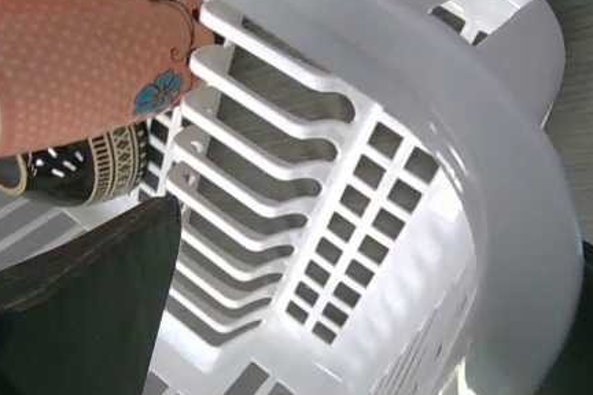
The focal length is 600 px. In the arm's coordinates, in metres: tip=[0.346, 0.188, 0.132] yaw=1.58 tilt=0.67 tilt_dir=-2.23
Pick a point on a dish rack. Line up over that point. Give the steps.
Dish rack: at (375, 290)
Spot straight below the gripper: (494, 76)
Offset right in the image: about -0.046 m
Offset up in the image: about -0.125 m
Image right, in the arm's axes = (cos(yaw), sin(yaw)) = (cos(1.58), sin(1.58)) = (-0.009, 1.000)
Image up, in the arm's axes = (-sin(yaw), cos(yaw)) = (-1.000, -0.009)
Move = offset right * image right + offset up * image up = -0.046 * (-0.009, 1.000) + (-0.125) * (-1.000, -0.009) = (0.125, -0.045) m
Goal = tip + move = (0.346, 0.188) + (0.125, -0.045) = (0.471, 0.143) m
Distance to move = sqrt(0.125^2 + (-0.045)^2) = 0.133 m
Lined up before moving (within 0.02 m)? 0.133 >= 0.02, so no
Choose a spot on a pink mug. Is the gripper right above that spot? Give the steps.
Pink mug: at (55, 56)
Spot straight below the gripper: (494, 76)
Offset right in the image: about -0.140 m
Offset up in the image: about 0.010 m
Image right, in the arm's axes = (cos(yaw), sin(yaw)) = (cos(1.58), sin(1.58)) = (-0.009, 1.000)
Image up, in the arm's axes = (-sin(yaw), cos(yaw)) = (-1.000, -0.009)
Move = offset right * image right + offset up * image up = -0.140 * (-0.009, 1.000) + 0.010 * (-1.000, -0.009) = (-0.009, -0.140) m
Goal = tip + move = (0.346, 0.188) + (-0.009, -0.140) = (0.337, 0.048) m
Distance to move = sqrt((-0.009)^2 + (-0.140)^2) = 0.140 m
Lined up (within 0.02 m)? 0.140 >= 0.02, so no
